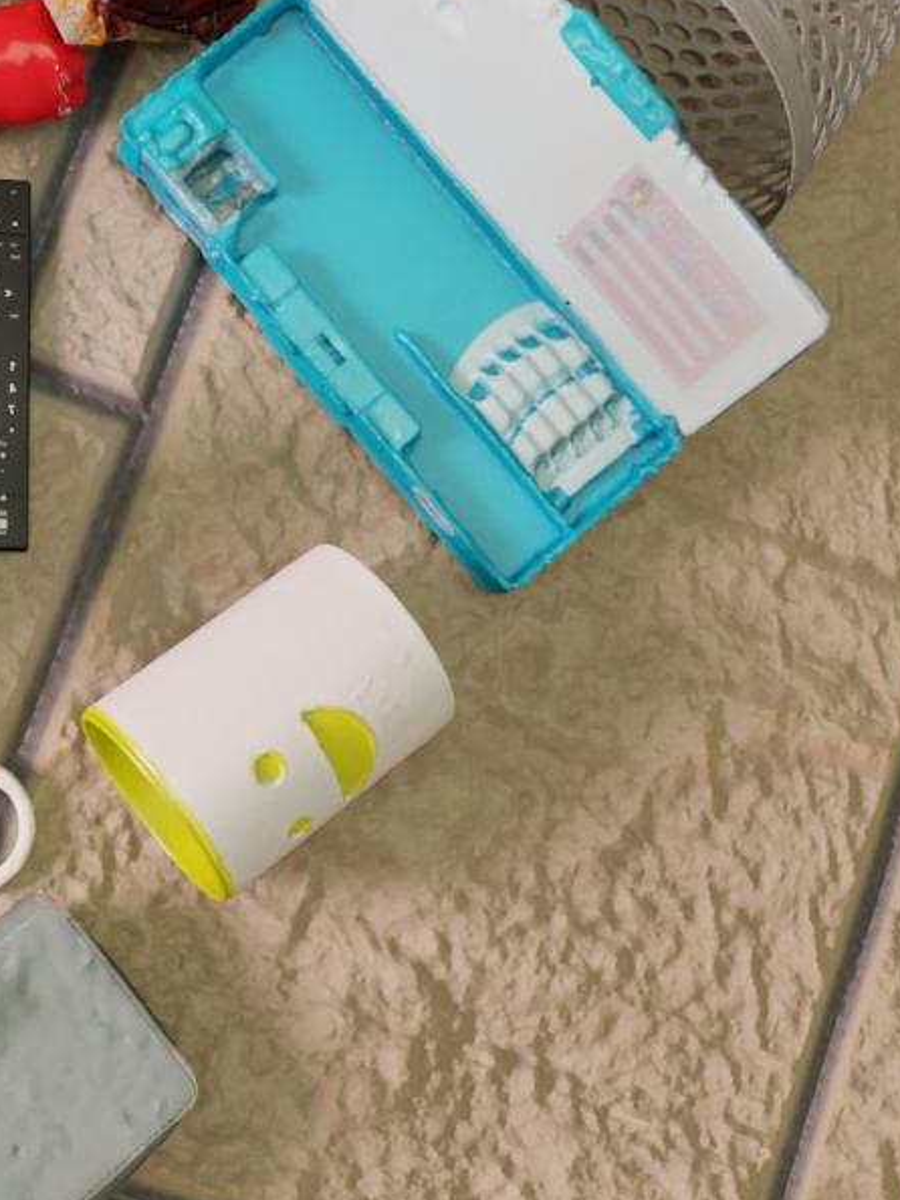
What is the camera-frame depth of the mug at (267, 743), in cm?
65.0
